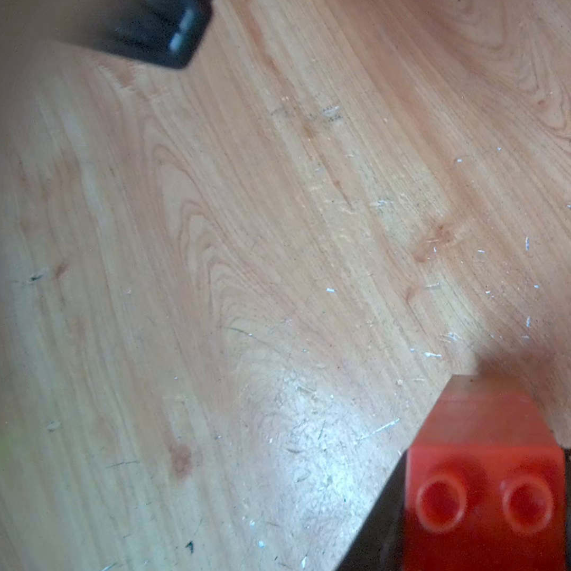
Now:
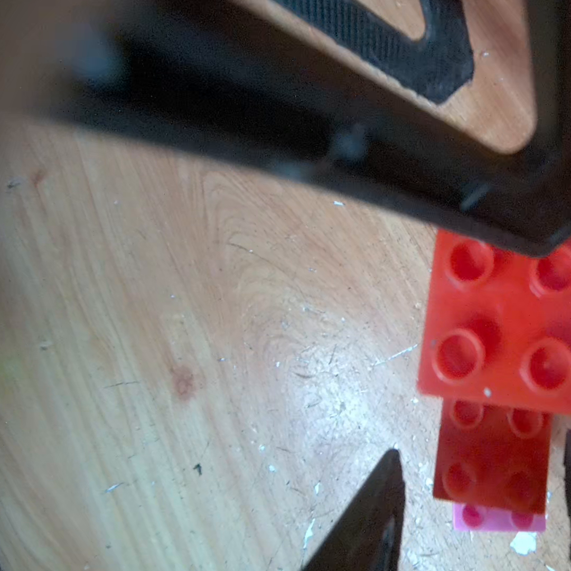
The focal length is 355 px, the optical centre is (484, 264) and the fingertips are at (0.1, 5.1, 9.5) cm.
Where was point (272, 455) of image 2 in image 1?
[262, 530]
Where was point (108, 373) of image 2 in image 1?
[110, 453]
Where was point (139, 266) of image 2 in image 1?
[147, 350]
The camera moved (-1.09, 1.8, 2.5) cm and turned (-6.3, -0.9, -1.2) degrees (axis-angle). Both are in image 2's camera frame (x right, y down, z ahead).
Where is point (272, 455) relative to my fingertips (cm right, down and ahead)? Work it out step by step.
In image 1: (262, 530)
Lens distortion: small, but non-square pixels can throw off triangulation
Depth by eye ≈ 16.7 cm
Right of the camera ≈ -10.0 cm
Down from the camera ≈ 8.4 cm
Offset = (right, down, depth) - fingertips = (-10.0, 8.4, 16.7) - (0.1, 5.1, 9.5) = (-10.1, 3.3, 7.2) cm
Would the fingertips close on that exact spot? no
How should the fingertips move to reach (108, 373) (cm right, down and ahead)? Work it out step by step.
In image 1: (110, 453)
Lens distortion: small
Without the rotation = (110, 453) rotated by (6.3, 0.9, 1.2) degrees = (136, 396)
Shift in x = 136 - 108 = 28 px
Pixels from centre = 136 - 484 = -348 px
Depth = (focal length · move right - pixels from centre · move ahead) / shift = (355 · (-1.09) - (-348) · 2.5) / 28 = (-386.95 - (-870)) / 28 = 483.05 / 28 = 17.3 cm
Right of the camera ≈ -18.3 cm
Down from the camera ≈ 5.0 cm
Offset = (right, down, depth) - fingertips = (-18.3, 5.0, 17.3) - (0.1, 5.1, 9.5) = (-18.4, -0.1, 7.8) cm
Would the fingertips close on that exact spot? no
